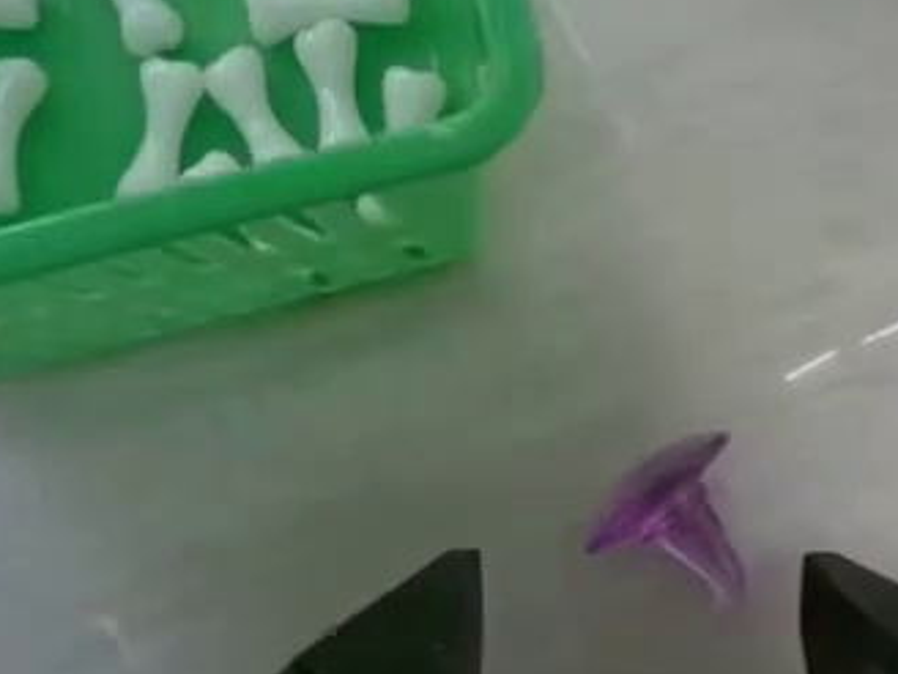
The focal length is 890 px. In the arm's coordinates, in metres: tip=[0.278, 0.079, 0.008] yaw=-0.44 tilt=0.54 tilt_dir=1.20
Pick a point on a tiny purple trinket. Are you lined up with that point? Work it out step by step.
Tiny purple trinket: pixel (666, 513)
Spot straight below the gripper: (641, 592)
Error right in the picture ~ 0.004 m
Error up in the picture ~ 0.011 m
Picture right, in the arm's axes = (cos(yaw), sin(yaw)) = (cos(-0.44), sin(-0.44)) = (0.905, -0.426)
Picture up, in the arm's axes = (-sin(yaw), cos(yaw)) = (0.426, 0.905)
Move = error right * picture right + error up * picture up = 0.004 * (0.905, -0.426) + 0.011 * (0.426, 0.905) = (0.008, 0.008) m
New position = tip + move = (0.278, 0.079) + (0.008, 0.008) = (0.286, 0.087) m
Length of the move = sqrt(0.008**2 + 0.008**2) = 0.011 m
Lined up (within 0.02 m)? 0.011 < 0.02, so yes
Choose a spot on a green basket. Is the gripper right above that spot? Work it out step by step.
Green basket: pixel (94, 239)
Spot straight below the gripper: (641, 592)
Error right in the picture ~ -0.050 m
Error up in the picture ~ 0.029 m
Picture right, in the arm's axes = (cos(yaw), sin(yaw)) = (cos(-0.44), sin(-0.44)) = (0.905, -0.426)
Picture up, in the arm's axes = (-sin(yaw), cos(yaw)) = (0.426, 0.905)
Move = error right * picture right + error up * picture up = -0.050 * (0.905, -0.426) + 0.029 * (0.426, 0.905) = (-0.033, 0.048) m
New position = tip + move = (0.278, 0.079) + (-0.033, 0.048) = (0.245, 0.127) m
Length of the move = sqrt((-0.033)**2 + 0.048**2) = 0.058 m
Lined up (within 0.02 m)? 0.058 >= 0.02, so no
